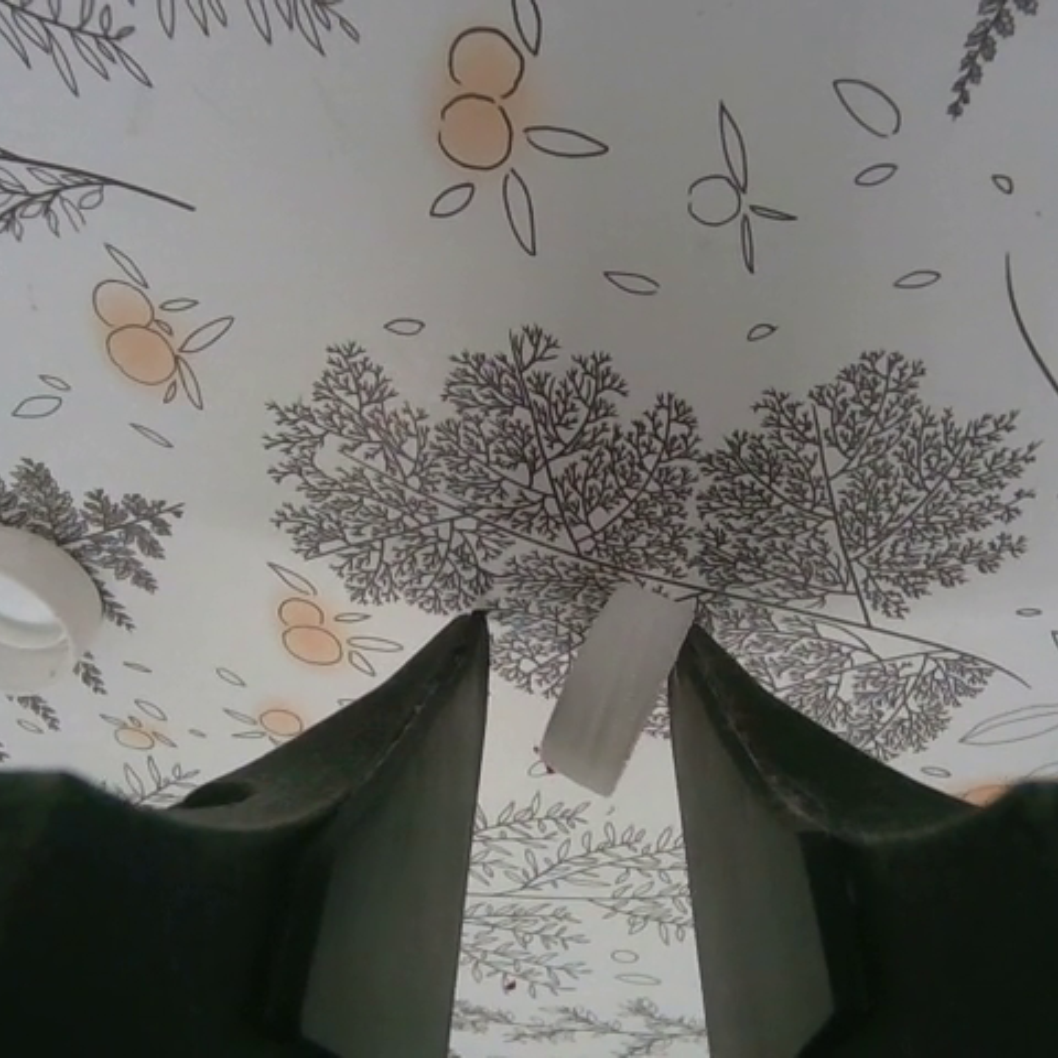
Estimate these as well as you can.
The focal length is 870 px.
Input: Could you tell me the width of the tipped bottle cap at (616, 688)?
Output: around 0.6 inches
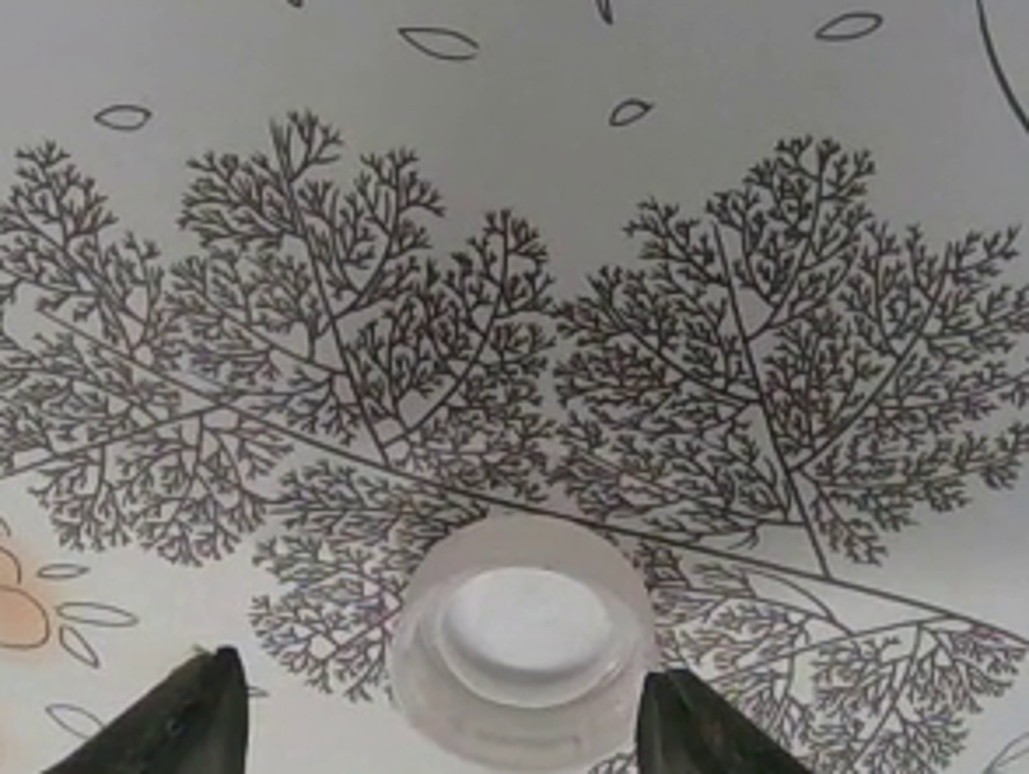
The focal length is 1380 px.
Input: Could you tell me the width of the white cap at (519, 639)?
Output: around 1.2 inches
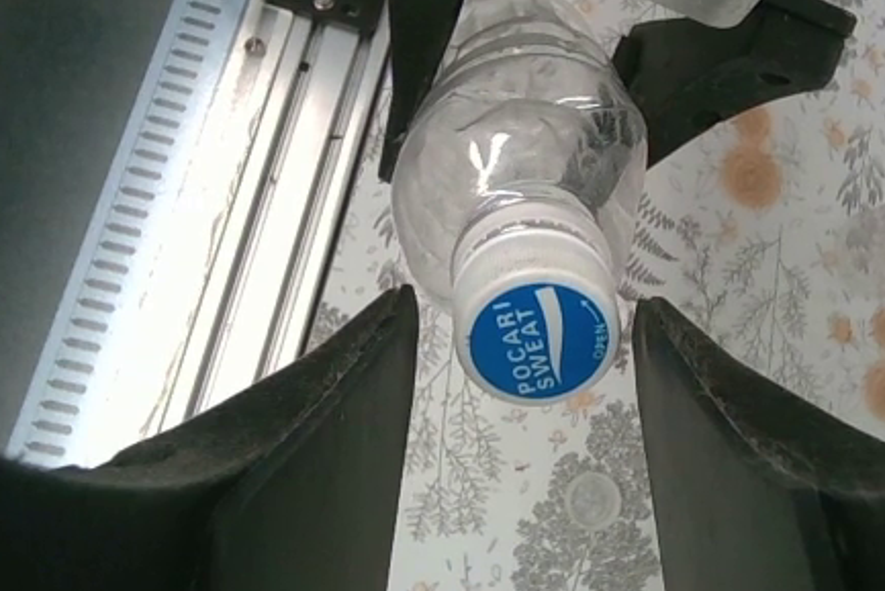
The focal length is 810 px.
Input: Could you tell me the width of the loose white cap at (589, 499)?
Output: around 1.3 inches
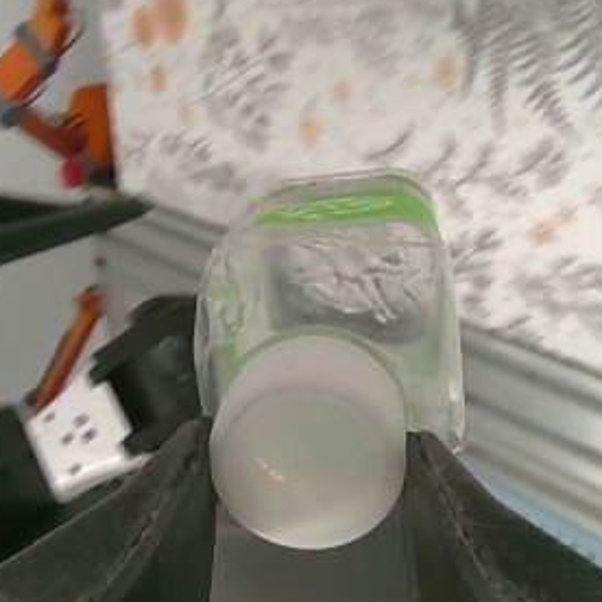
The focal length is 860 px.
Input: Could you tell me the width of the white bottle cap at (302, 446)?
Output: around 1.2 inches
